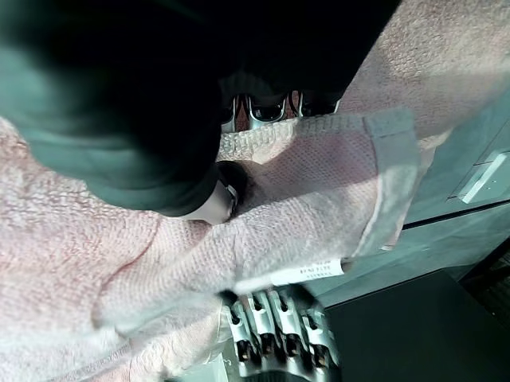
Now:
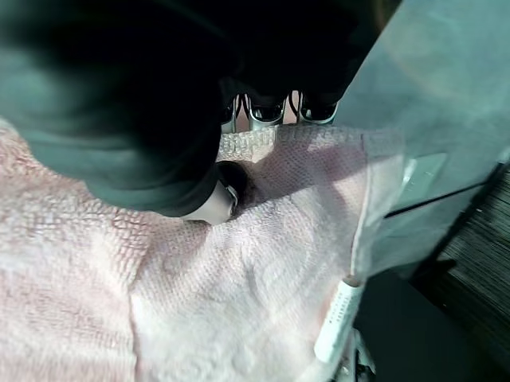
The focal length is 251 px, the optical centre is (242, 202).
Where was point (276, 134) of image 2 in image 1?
moved
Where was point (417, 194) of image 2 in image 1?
[495, 193]
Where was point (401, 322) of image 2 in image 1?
[449, 326]
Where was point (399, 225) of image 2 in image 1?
[465, 225]
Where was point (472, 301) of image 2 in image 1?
out of view
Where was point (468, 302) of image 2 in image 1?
out of view
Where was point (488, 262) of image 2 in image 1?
out of view
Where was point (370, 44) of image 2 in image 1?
on the gripper
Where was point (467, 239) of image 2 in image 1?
out of view
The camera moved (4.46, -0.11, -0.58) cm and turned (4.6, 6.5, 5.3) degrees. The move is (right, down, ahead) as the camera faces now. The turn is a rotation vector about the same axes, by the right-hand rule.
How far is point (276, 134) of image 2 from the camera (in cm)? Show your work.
Same point in image 1: it moved, so can't triangulate
Depth by eye ≈ 11.9 cm
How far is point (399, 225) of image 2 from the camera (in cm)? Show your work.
Same point in image 1: (465, 225)
Lens distortion: small
With the camera's turn undone = (465, 225) rotated by (-4.6, -6.5, -5.3) degrees = (422, 225)
Disparity in x = 422 − 399 = 23 px
Pixels from centre = 422 − 242 = 180 px
Depth = (focal length × move right − pixels from centre × move ahead) ÷ disparity = (251 × 4.46 − 180 × (-0.58)) ÷ 23 = (1119.46 − (-104.4)) ÷ 23 = 1223.86 ÷ 23 = 53.2 cm
